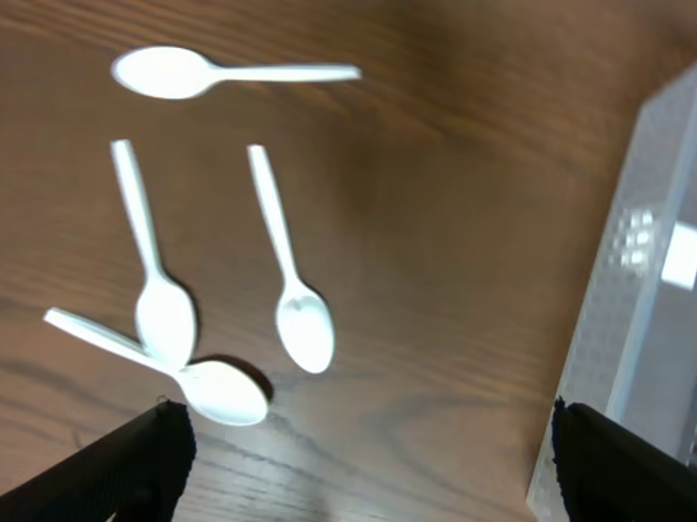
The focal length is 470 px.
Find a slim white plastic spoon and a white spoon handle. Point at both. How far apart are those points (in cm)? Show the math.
Slim white plastic spoon: at (224, 393), depth ≈ 32.6 cm
White spoon handle: at (124, 157), depth ≈ 33.7 cm
Difference in the image plane ≈ 18.3 cm
Depth difference = 33.7 - 32.6 = 1.1 cm
Straight-line distance = √(difference in the image plane² + depth difference²) = √(18.3² + 1.1²) = 18.3 cm
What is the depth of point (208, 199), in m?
0.340
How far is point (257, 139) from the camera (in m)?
0.345
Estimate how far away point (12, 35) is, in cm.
33.7
